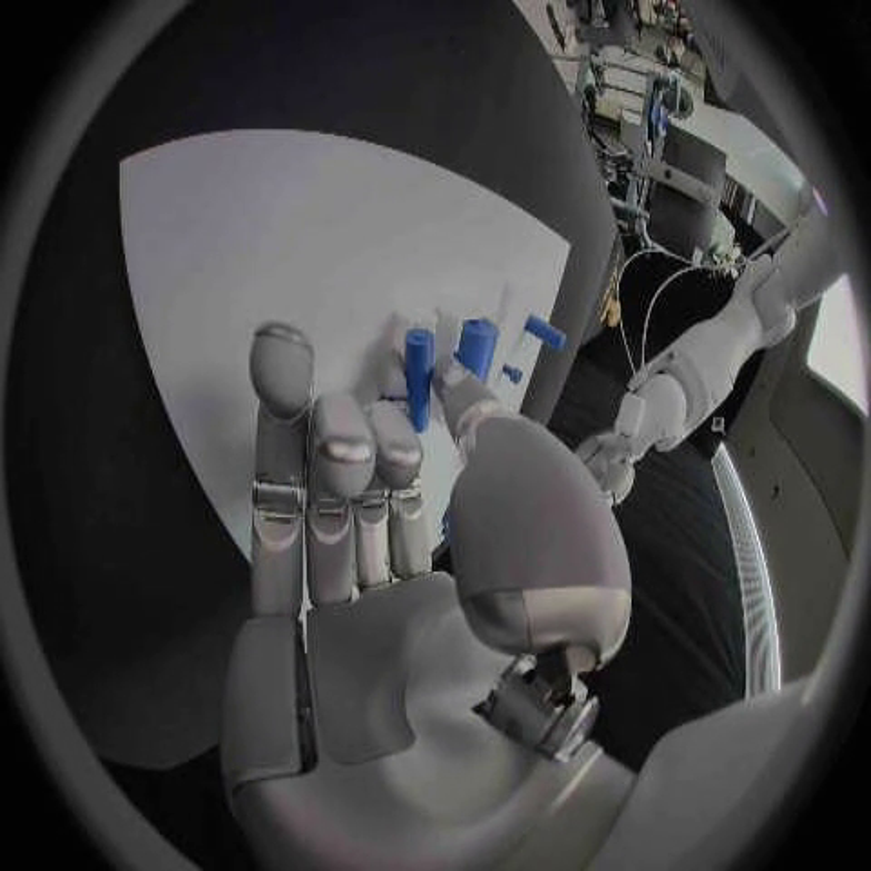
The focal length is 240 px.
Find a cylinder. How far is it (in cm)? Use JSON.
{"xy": [479, 340], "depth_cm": 14.2}
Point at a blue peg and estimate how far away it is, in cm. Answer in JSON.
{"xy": [418, 365], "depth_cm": 13.0}
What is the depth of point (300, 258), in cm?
7.9
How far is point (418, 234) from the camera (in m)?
0.11
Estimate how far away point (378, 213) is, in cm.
9.2
